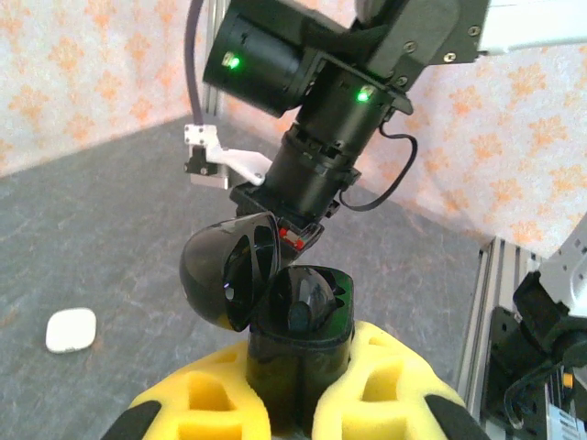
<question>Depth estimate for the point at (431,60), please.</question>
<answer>21.8 cm</answer>
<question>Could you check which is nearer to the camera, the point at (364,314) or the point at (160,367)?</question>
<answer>The point at (160,367)</answer>
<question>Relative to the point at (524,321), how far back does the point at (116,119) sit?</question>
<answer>28.8 cm</answer>
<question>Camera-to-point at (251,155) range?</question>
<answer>30.5 cm</answer>
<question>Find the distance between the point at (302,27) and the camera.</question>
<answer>21.9 cm</answer>
